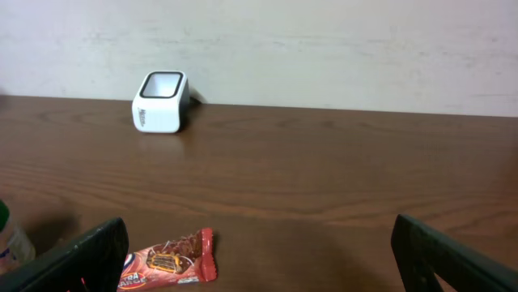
What's the left-right and up-down distance between where the gripper is pointing and the red TOP snack pack at <173, 263>? No need to be exact. Say it as you would aloud. left by eight centimetres; down by thirteen centimetres
Distance from the jaw tips to the red TOP snack pack at <173, 263> along the approach axis? No need to be exact. Say it as you would aloud. ten centimetres
